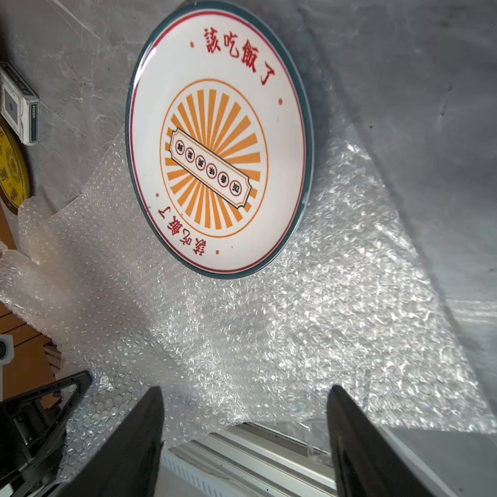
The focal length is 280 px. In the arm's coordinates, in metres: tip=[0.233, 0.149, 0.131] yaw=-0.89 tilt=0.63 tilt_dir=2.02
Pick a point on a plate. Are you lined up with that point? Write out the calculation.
Plate: at (219, 118)
Spot straight below the gripper: (352, 273)
Error right in the picture ≈ -0.107 m
Error up in the picture ≈ 0.095 m
Picture right, in the arm's axes = (cos(yaw), sin(yaw)) = (cos(-0.89), sin(-0.89)) = (0.629, -0.777)
Picture up, in the arm's axes = (-sin(yaw), cos(yaw)) = (0.777, 0.629)
Move = error right × picture right + error up × picture up = -0.107 × (0.629, -0.777) + 0.095 × (0.777, 0.629) = (0.007, 0.143) m
Target = tip + move = (0.233, 0.149) + (0.007, 0.143) = (0.240, 0.292) m
Length of the move = √(0.007² + 0.143²) = 0.143 m
Lined up (within 0.02 m)? 0.143 ≥ 0.02, so no
